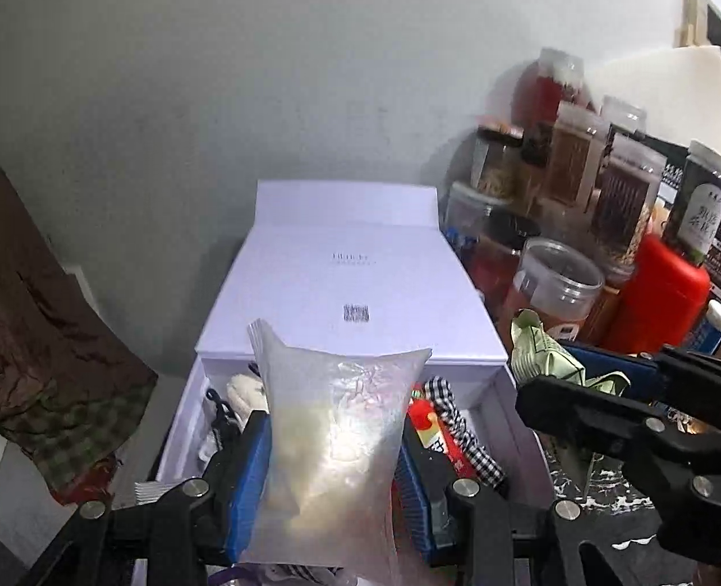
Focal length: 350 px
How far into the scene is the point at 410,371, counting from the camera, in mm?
123
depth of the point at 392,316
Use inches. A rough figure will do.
11
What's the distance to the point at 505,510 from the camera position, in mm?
65
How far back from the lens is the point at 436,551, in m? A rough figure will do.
0.06
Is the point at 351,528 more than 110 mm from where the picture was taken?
No.
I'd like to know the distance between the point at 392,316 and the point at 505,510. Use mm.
207
